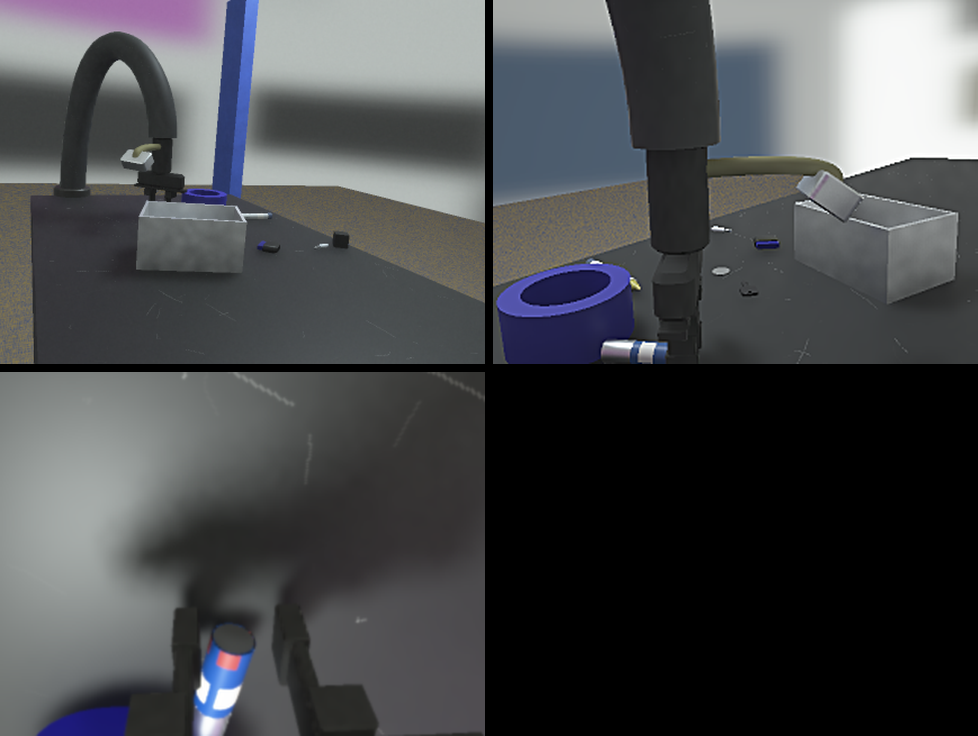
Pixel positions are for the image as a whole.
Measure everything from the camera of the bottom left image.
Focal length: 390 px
How far does the battery at pixel column 221, row 681 sit from the spot at pixel column 227, row 574?
Answer:
about 44 mm
Let me know the depth of the spot at pixel column 133, row 390.
Answer:
about 113 mm
how far is the spot at pixel column 143, row 525 from the spot at pixel column 133, row 390 in real life
Answer:
about 42 mm
Report the depth value at the battery at pixel column 221, row 681.
Answer:
about 154 mm
